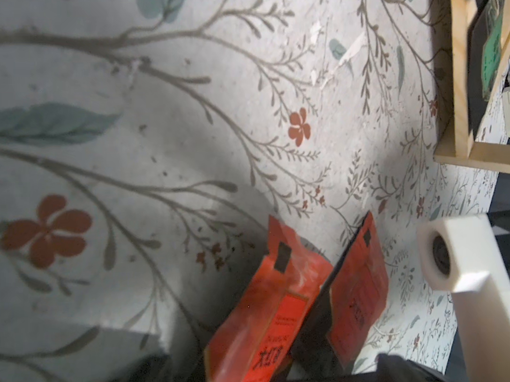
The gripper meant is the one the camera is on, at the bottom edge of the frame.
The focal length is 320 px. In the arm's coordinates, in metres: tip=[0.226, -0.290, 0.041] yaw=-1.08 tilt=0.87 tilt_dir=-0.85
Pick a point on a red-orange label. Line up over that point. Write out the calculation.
Red-orange label: at (281, 332)
Spot straight below the gripper: (244, 351)
Gap right in the image ≈ 0.020 m
Gap up in the image ≈ -0.006 m, after correcting for the viewing angle (in raw pixels, the point is above the landing spot)
Image right, in the arm's axes = (cos(yaw), sin(yaw)) = (cos(-1.08), sin(-1.08)) = (0.471, -0.882)
Image up, in the arm's axes = (-sin(yaw), cos(yaw)) = (0.882, 0.471)
Move = gap right * image right + gap up * image up = 0.020 * (0.471, -0.882) + (-0.006) * (0.882, 0.471) = (0.004, -0.020) m
Goal = tip + move = (0.226, -0.290) + (0.004, -0.020) = (0.230, -0.310) m
Distance to move = sqrt(0.004^2 + (-0.020)^2) = 0.02040 m
Lined up before the move (within 0.02 m)? 0.02040 >= 0.02, so no
